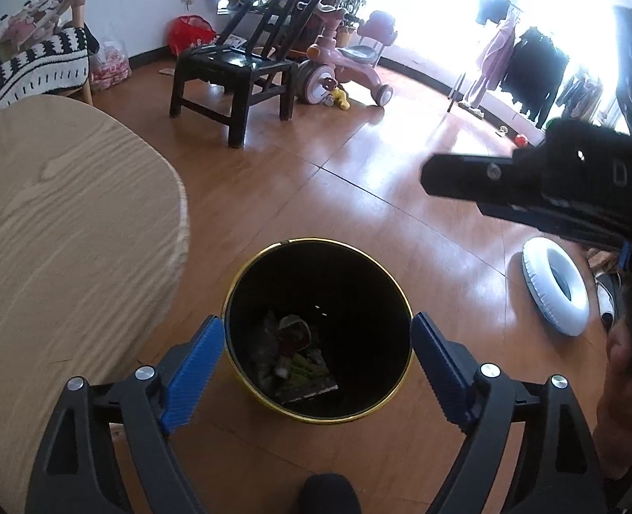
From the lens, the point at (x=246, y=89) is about 73.0 centimeters away.
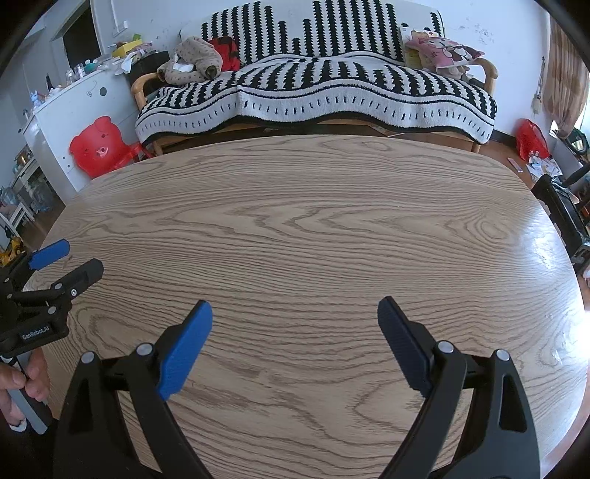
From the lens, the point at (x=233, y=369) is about 15.8 centimeters away.
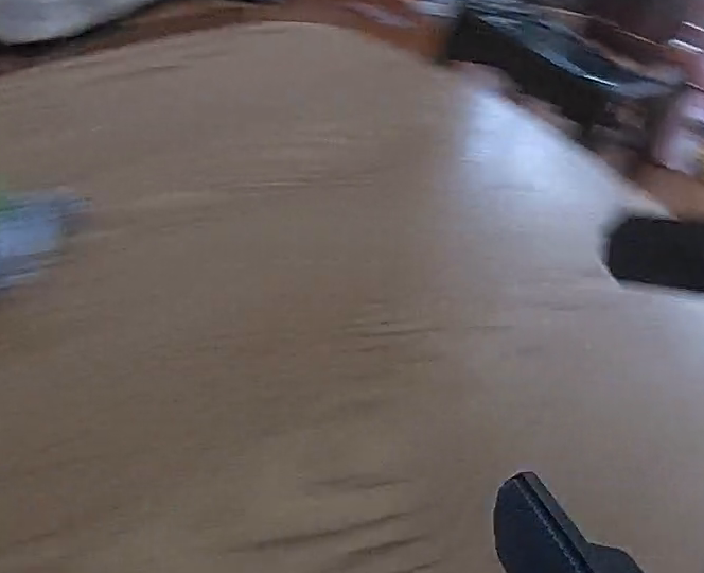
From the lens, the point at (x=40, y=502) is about 20.9 centimeters away.
